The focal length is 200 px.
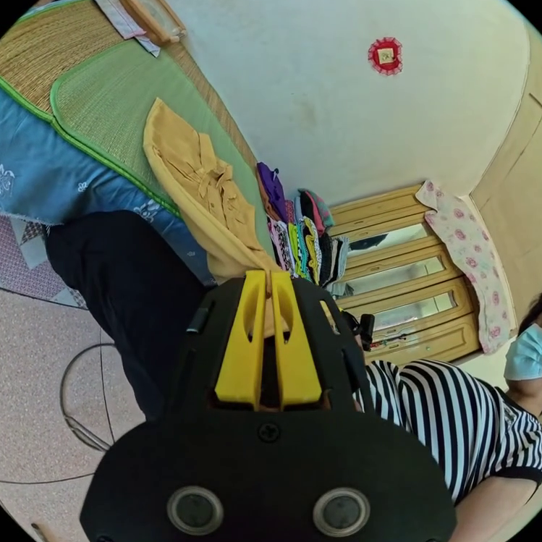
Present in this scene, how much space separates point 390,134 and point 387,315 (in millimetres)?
1869

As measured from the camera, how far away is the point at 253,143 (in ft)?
5.131

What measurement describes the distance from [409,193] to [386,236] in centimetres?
73.7

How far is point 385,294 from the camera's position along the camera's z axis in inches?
80.26

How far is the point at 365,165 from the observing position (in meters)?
1.910

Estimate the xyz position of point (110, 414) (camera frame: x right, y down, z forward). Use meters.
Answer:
(-0.752, 0.658, 0.610)

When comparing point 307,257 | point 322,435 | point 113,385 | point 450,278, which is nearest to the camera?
point 322,435

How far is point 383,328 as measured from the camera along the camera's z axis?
1952 millimetres

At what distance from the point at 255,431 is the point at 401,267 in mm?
2511

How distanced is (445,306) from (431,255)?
1.992ft

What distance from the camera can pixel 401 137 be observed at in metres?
1.500

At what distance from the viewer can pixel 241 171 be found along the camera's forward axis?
46.58 inches

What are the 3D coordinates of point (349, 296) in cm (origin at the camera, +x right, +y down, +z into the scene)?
(89.5, 28.4, 220.7)

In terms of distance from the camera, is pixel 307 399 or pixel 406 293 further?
pixel 406 293

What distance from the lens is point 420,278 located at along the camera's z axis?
1931 millimetres

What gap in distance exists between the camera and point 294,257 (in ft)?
4.652

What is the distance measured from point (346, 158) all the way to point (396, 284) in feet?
4.794

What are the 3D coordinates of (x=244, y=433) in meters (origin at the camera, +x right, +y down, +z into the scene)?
(-0.007, 0.045, 0.045)

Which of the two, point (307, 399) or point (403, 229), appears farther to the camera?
point (403, 229)

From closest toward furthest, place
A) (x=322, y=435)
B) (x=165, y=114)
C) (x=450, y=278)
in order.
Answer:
(x=322, y=435), (x=165, y=114), (x=450, y=278)

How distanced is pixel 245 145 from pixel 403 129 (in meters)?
1.495

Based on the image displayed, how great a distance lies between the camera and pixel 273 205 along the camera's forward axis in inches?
58.39

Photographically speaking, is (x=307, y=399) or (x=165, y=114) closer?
(x=307, y=399)
